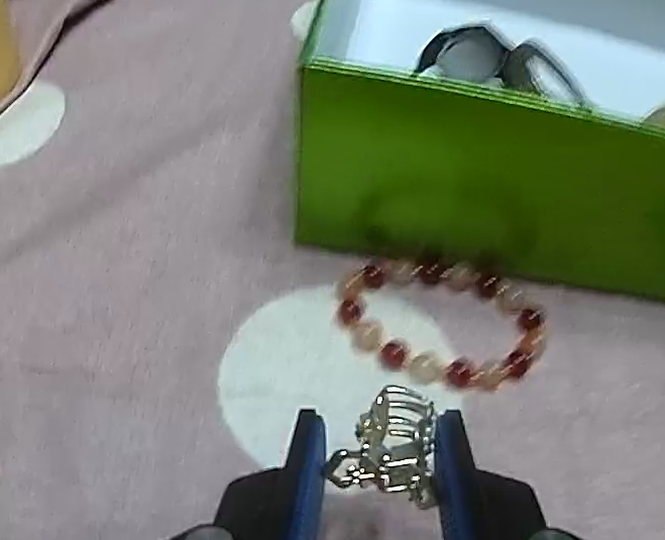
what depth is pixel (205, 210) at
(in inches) about 8.7 inches
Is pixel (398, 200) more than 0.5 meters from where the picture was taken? no
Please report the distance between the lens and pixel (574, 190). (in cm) about 17.4 centimeters
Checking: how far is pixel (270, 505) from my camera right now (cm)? about 9.2 centimeters
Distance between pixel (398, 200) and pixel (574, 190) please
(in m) about 0.054 meters
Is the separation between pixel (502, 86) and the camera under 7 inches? no
